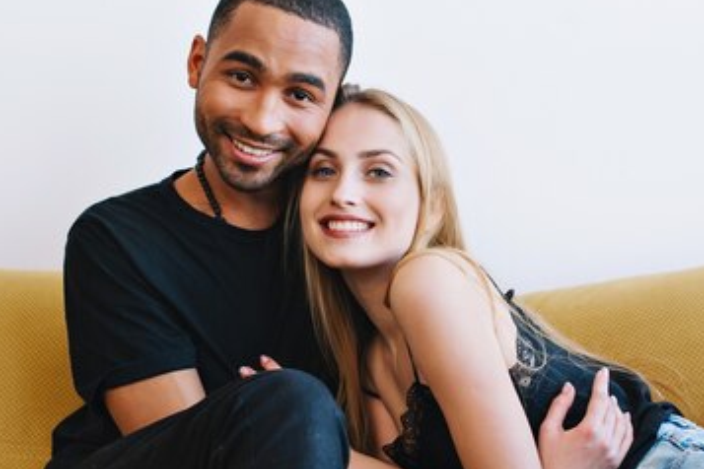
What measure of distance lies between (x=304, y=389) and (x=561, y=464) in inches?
16.4

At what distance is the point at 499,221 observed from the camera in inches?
81.3

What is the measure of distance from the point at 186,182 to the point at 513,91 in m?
0.68

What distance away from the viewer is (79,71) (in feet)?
6.91

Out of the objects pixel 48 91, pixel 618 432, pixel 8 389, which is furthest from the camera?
pixel 48 91

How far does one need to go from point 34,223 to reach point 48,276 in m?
0.28

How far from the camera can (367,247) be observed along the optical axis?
1507mm

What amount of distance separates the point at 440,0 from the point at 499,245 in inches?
17.3

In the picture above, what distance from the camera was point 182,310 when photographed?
4.99ft

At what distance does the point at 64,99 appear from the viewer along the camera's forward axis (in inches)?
83.1

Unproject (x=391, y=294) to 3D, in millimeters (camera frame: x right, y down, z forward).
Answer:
(48, 74, 1437)

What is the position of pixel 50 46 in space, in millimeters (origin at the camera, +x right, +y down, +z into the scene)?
(-536, -334, 2111)

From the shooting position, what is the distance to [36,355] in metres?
1.80

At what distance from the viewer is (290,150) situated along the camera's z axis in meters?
1.58

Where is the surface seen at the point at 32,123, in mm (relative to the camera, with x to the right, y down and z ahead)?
(-571, -198, 2114)

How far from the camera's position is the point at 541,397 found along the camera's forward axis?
145 cm

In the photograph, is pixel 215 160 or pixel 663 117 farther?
pixel 663 117

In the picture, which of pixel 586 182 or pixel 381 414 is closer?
pixel 381 414

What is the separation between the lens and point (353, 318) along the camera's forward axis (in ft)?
5.29

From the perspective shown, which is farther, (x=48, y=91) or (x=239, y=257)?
(x=48, y=91)

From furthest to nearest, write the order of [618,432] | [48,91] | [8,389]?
[48,91], [8,389], [618,432]

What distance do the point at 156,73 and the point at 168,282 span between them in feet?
2.21

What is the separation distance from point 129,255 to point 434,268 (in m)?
0.40
